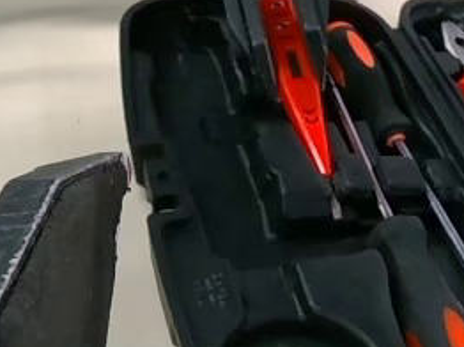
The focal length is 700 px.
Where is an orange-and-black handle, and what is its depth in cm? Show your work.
Location: (438, 328)
Endpoints: (396, 318), (450, 291)
Span in the image = √((450 − 396)² + (318 − 291)²) = 60 px
Actual span ≈ 2.2 cm
Distance from the camera = focal length × actual span / span in the image = 700 × 2.2 / 60 = 25.7 cm
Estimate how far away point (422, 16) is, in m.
0.386
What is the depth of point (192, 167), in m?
0.299
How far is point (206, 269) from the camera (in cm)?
25.0
